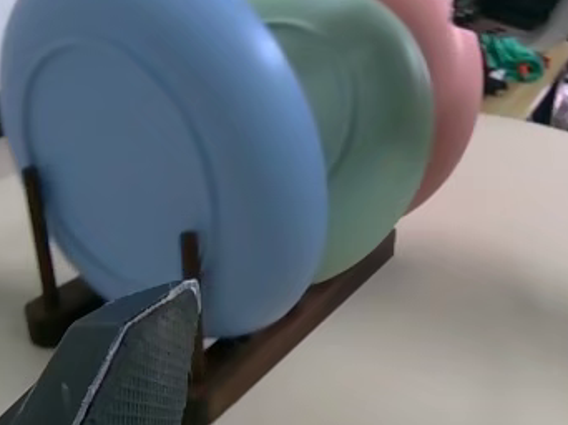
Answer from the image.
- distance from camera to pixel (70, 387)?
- ~6.8 centimeters
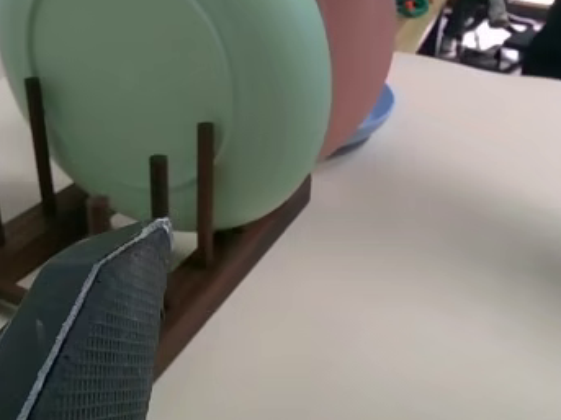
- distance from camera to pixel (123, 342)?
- ~8.2 centimeters
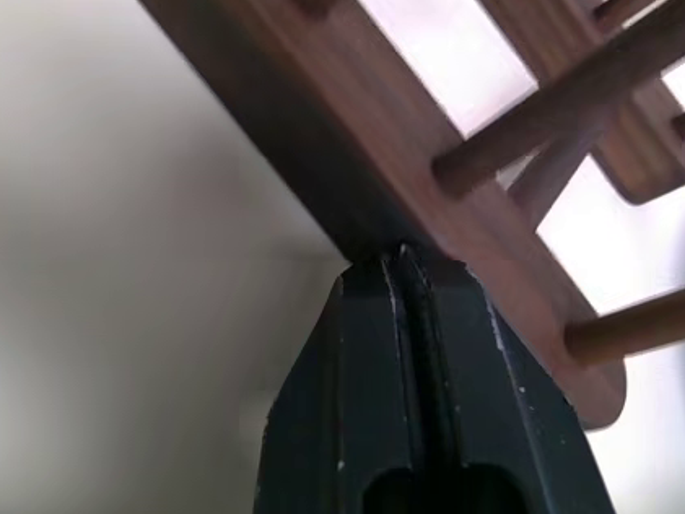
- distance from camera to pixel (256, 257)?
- ~10.3 centimeters
